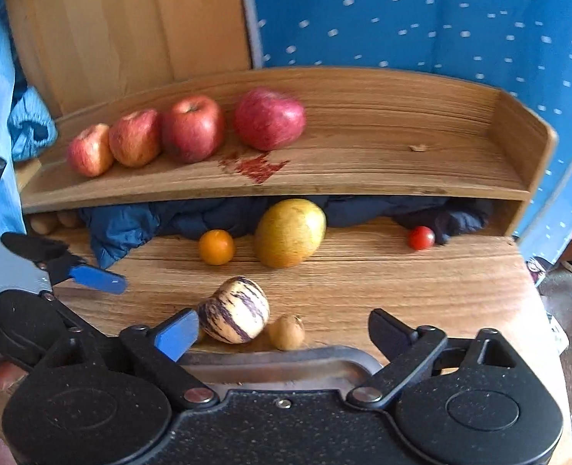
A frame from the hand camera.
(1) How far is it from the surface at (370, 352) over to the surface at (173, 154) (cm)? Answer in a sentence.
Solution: distance from the surface at (370, 352) to the surface at (173, 154) is roughly 24.9 cm
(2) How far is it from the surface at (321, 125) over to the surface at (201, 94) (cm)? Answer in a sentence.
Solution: distance from the surface at (321, 125) to the surface at (201, 94) is roughly 13.5 cm
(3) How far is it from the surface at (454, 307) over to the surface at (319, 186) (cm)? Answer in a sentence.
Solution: distance from the surface at (454, 307) to the surface at (319, 186) is roughly 15.9 cm
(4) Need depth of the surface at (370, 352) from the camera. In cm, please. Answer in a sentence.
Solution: In this image, the depth of the surface at (370, 352) is roughly 19.8 cm.
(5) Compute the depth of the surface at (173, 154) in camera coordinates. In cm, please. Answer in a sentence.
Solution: The surface at (173, 154) is at a depth of 25.8 cm.
